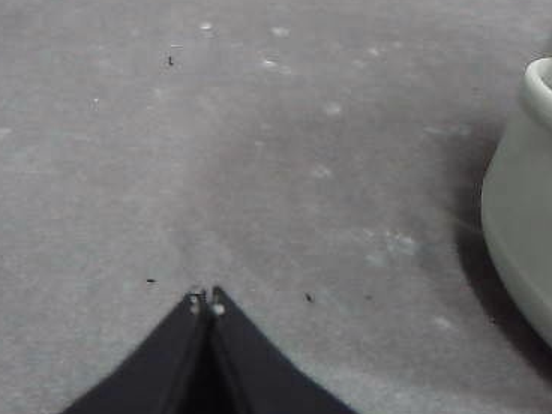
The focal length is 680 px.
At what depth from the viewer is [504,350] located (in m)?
0.31

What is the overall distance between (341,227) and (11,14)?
0.35 m

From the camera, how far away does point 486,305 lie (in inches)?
13.11

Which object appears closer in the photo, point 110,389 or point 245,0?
point 110,389

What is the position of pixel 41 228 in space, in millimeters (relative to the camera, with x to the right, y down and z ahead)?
(-115, 11, 327)

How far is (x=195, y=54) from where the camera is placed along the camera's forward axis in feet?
1.72

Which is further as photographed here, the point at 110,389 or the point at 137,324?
the point at 137,324

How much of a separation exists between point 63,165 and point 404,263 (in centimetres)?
19.1

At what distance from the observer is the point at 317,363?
11.33 inches

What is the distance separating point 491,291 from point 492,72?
284 millimetres

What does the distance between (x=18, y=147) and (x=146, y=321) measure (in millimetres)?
154

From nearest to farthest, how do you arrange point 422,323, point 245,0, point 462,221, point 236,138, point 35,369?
point 35,369 < point 422,323 < point 462,221 < point 236,138 < point 245,0

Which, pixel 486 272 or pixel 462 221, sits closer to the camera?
pixel 486 272

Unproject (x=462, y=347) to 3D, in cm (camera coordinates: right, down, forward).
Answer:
(8.0, 6.0, 30.8)

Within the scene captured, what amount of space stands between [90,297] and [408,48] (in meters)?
0.40

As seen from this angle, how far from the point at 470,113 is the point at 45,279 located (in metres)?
0.33

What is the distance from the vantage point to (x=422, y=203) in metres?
0.40

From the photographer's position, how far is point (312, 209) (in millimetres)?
377

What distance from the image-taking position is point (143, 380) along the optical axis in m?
0.09

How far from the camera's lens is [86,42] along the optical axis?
514 mm

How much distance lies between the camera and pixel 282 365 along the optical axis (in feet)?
0.33

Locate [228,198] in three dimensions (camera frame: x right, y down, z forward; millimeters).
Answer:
(-26, -4, 372)

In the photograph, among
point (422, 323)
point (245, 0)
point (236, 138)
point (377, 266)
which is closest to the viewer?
point (422, 323)
